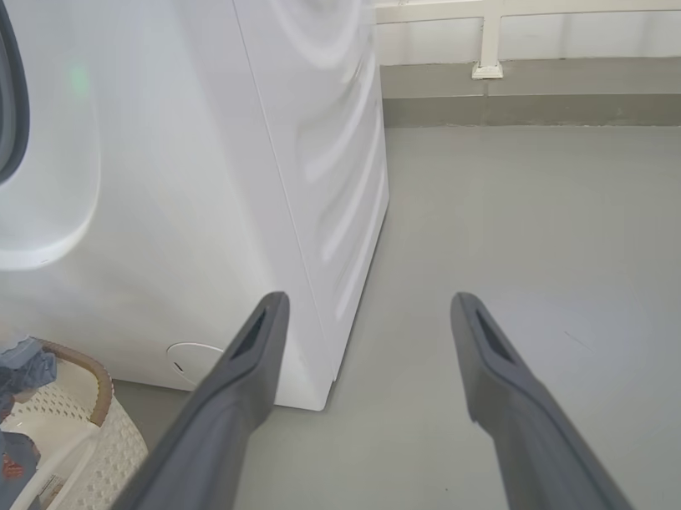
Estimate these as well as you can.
Tell me the depth offset from the point at (219, 412) to the grey rubber gasket @ (2, 105).
1: 20 cm
2: 13 cm
1
Tell me the depth offset from the cream-white perforated plastic basket @ (115, 438) to the white railing @ (490, 6).
1: 156 cm
2: 42 cm
3: 81 cm
2
Tell me the depth offset from the big white front-loading washing machine @ (197, 146) to the point at (644, 336).
1: 42 cm
2: 22 cm
3: 80 cm
2
Tell me the depth offset from the point at (99, 462) to the point at (360, 441).
1: 6 cm
2: 4 cm
3: 3 cm
4: 9 cm
4
